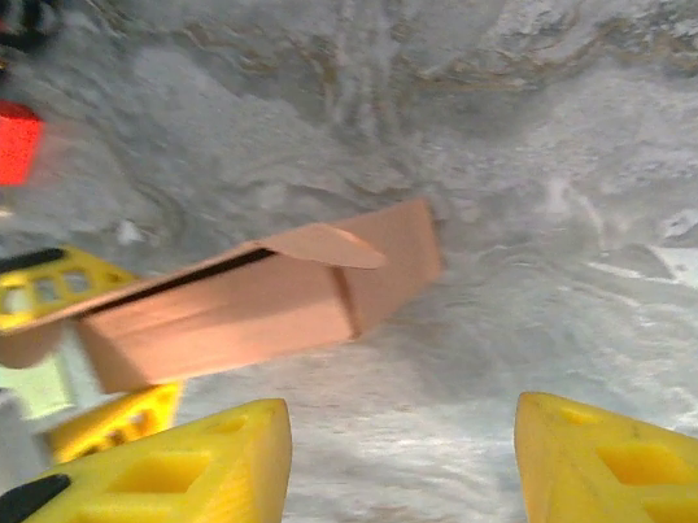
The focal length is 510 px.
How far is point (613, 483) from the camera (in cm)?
6.1
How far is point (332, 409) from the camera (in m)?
0.309
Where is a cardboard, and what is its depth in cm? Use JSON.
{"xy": [299, 290], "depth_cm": 18.2}
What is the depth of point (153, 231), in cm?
36.0
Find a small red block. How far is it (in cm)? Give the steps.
Position in the image: (11, 125)
Edge pixels: (12, 103), (12, 184)
Size in pixels = 184 - 103 = 81 px
Physical size ~ 6.5 cm
Distance = focal length * physical size / size in pixels = 510 * 6.5 / 81 = 40.9 cm
